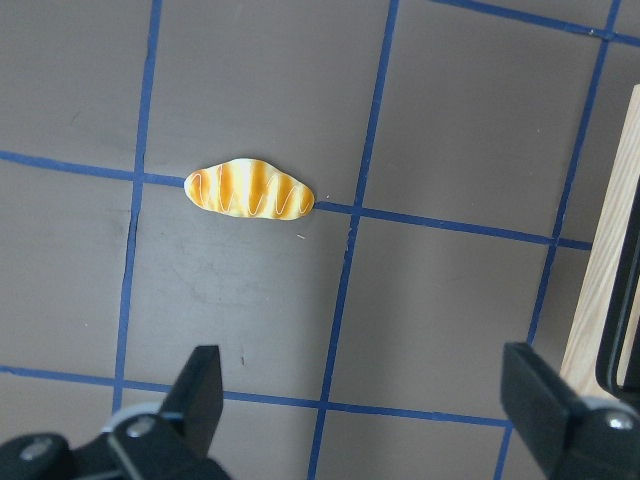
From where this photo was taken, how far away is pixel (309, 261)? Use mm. Roughly 521 millimetres.
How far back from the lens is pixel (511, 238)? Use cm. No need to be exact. 54 centimetres or so.
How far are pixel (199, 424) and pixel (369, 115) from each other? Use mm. Approximately 427 millimetres.
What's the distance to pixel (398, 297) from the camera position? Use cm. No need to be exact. 54 centimetres or so.
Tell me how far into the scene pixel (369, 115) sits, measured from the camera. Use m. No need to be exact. 0.50 metres or so.
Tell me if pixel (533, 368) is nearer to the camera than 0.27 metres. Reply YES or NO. YES
